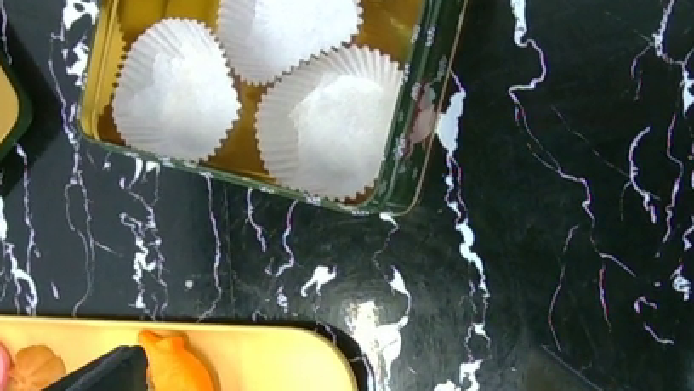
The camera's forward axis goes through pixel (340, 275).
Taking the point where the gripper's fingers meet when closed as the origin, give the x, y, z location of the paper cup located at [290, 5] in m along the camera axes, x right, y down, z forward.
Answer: (-0.022, -0.146, 0.162)
